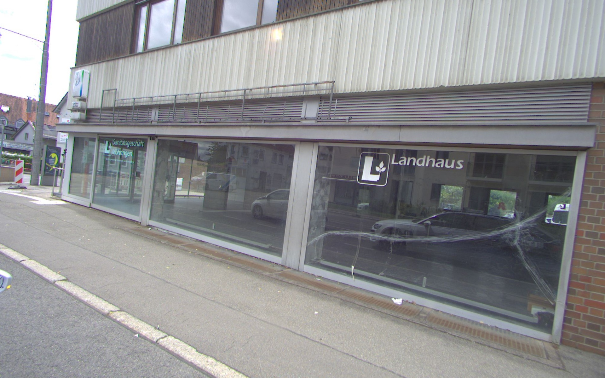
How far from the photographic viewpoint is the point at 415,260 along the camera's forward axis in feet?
24.4

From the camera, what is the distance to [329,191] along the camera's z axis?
20.0ft

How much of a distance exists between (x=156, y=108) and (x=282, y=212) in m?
5.95

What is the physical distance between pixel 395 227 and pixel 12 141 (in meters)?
63.4

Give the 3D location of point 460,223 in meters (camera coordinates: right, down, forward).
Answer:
(7.02, 1.13, 13.89)

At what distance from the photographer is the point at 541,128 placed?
140 inches

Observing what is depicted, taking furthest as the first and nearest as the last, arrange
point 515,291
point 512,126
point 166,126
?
1. point 166,126
2. point 515,291
3. point 512,126

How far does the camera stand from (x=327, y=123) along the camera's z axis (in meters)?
5.45

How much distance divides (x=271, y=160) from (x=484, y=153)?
9230 millimetres

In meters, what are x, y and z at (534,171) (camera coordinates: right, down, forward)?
(9.30, -1.02, 12.51)

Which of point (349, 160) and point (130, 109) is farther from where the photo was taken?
point (349, 160)

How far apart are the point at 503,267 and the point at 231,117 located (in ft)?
25.2

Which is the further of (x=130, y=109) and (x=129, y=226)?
(x=130, y=109)

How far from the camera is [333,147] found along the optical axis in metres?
5.63

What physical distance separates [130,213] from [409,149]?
7.85 metres

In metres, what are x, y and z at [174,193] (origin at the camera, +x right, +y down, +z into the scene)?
(-5.69, -0.16, 13.64)

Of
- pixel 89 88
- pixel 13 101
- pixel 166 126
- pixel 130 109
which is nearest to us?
pixel 166 126

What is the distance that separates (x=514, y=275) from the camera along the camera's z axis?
23.9 feet

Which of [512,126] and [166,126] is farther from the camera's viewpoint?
[166,126]

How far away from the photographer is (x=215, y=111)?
7.01 metres

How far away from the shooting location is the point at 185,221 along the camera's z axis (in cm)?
889

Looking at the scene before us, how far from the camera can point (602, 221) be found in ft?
11.5

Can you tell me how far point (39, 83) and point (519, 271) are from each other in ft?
85.2
